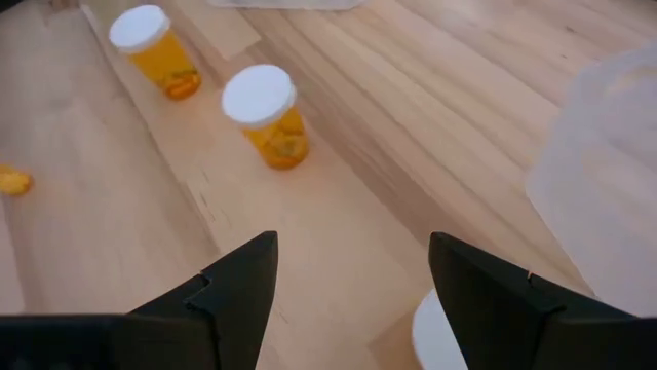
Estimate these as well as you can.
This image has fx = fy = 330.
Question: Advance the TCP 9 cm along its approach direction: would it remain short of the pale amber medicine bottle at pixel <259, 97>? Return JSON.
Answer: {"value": true}

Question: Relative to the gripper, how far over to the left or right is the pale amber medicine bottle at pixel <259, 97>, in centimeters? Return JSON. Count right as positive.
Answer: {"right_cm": -5.2}

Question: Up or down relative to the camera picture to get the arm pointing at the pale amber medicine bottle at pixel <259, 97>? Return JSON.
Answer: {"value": "up"}

